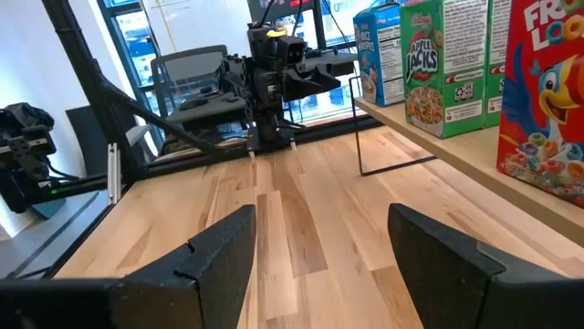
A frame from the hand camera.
distance camera the spot at pixel (554,15)
Give it in centimetres. Leave out the unit. 15.0
Figure out the depth difference between the spot at pixel (369,57) and the closer spot at pixel (442,51)
Give it in centimetres. Leave out the unit. 16.2
Please give distance of the spot at pixel (554,15) from the spot at pixel (394,88). Give it in centimetres. Leave out the unit. 25.1
How far off is the spot at pixel (369,57) from the spot at pixel (455,201), in centimetres? Leave out the unit. 24.1
Guess how far the spot at pixel (39,278) is from the lens. Give it in centimetres. Leave out the unit. 44.6
Roughly how far is the spot at pixel (39,278) from the spot at pixel (280,237) in the actual scene, in centimetres? Leave out the unit. 37.4
Need depth of the spot at pixel (394,88) from the camera. Give it in centimetres. Leave out the unit. 40.0
Need depth of the spot at pixel (280,237) from the camera. Give it in centimetres. Leave out the unit. 43.3
